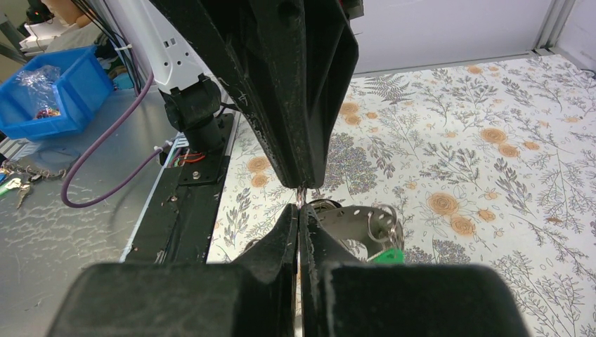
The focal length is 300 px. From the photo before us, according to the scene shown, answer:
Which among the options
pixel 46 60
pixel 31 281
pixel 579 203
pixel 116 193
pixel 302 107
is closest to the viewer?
pixel 302 107

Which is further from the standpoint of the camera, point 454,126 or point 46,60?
point 46,60

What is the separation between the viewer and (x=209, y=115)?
515 mm

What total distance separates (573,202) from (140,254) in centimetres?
60.3

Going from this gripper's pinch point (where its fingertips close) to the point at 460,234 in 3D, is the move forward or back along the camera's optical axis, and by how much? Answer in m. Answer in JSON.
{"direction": "forward", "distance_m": 0.244}

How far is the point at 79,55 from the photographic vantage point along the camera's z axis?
74.8cm

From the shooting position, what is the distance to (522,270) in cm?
35.1

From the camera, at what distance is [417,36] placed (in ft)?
2.42

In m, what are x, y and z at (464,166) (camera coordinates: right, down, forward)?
(0.256, -0.009, 0.473)

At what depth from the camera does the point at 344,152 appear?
1.747 ft

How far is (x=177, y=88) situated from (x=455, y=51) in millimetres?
680

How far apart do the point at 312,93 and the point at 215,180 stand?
415 millimetres

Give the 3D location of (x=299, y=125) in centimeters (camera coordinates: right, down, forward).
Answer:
(-0.1, -2.0, 13.2)

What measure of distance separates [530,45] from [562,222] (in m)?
0.58

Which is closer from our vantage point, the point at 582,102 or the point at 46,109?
the point at 582,102

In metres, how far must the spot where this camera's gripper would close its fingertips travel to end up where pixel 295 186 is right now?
0.01

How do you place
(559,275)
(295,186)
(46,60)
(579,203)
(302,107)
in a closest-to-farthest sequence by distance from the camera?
(302,107), (295,186), (559,275), (579,203), (46,60)

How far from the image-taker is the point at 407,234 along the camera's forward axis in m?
0.40

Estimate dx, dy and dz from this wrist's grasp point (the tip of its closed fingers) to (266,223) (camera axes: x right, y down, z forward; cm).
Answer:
(-5.1, 5.8, 29.9)

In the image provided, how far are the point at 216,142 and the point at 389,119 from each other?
329 mm

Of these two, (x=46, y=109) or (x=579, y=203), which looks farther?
(x=46, y=109)

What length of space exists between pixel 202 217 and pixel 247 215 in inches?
2.84

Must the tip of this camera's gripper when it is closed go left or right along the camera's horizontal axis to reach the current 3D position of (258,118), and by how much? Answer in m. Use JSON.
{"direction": "left", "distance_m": 0.018}

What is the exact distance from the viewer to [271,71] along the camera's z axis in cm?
12.4

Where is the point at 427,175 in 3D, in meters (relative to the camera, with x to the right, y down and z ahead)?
(0.196, 0.005, 0.470)

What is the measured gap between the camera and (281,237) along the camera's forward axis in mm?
98

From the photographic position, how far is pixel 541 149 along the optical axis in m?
0.48
